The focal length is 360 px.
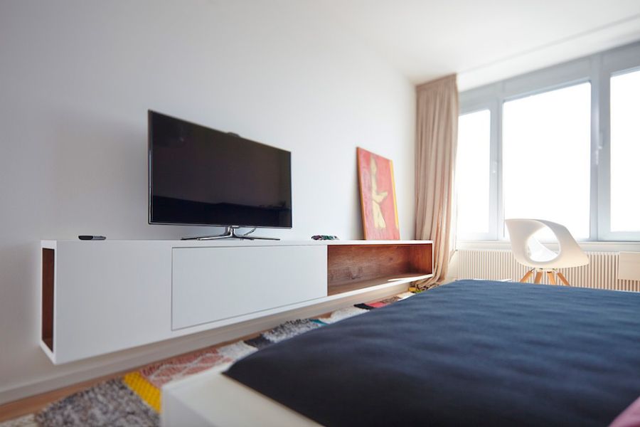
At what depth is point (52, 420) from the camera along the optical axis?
121cm

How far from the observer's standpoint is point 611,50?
347cm

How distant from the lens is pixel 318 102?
3.00 metres

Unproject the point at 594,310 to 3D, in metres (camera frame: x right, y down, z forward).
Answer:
(0.78, 0.27, 1.01)

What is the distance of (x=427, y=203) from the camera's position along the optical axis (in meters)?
4.21

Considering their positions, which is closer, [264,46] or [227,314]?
[227,314]

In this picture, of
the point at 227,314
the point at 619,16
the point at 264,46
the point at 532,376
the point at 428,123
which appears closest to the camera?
the point at 532,376

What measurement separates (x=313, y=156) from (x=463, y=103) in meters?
2.48

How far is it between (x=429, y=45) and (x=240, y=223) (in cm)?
274

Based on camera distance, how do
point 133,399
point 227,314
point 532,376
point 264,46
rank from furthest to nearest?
point 264,46, point 227,314, point 133,399, point 532,376

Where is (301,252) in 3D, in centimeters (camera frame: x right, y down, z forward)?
(-12, 24, 225)

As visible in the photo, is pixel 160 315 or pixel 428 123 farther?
pixel 428 123

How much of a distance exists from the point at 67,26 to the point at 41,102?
0.38 m

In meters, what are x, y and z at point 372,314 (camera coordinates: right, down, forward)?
(0.14, 0.27, 0.97)

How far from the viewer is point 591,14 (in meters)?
3.01

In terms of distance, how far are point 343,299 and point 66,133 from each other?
227 cm

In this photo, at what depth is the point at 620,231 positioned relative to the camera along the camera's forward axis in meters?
3.35

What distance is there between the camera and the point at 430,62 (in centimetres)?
388

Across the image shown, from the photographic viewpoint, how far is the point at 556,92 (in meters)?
3.80

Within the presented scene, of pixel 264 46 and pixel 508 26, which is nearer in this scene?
pixel 264 46

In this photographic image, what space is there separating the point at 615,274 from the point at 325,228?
261 cm

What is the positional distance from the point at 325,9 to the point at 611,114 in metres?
2.90

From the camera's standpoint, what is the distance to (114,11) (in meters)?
1.78
